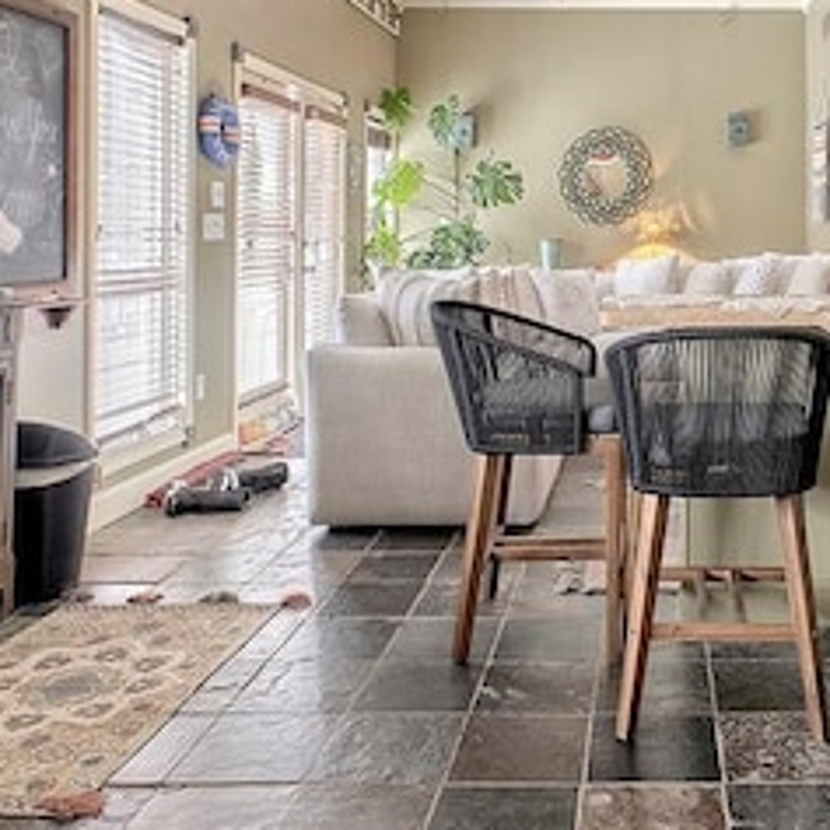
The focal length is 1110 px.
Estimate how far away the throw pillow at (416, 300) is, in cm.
418.8
